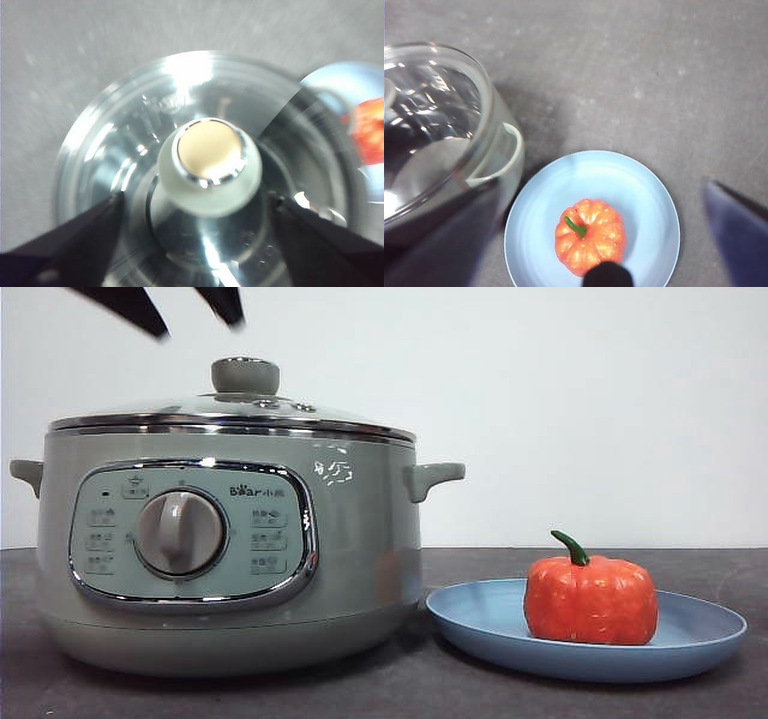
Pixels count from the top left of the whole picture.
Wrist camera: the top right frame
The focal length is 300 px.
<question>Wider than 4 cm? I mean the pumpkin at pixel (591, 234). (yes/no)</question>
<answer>Yes.</answer>
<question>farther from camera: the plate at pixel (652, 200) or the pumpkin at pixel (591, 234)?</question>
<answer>plate</answer>
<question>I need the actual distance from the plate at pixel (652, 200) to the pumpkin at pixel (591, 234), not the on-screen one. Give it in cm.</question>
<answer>10.2</answer>
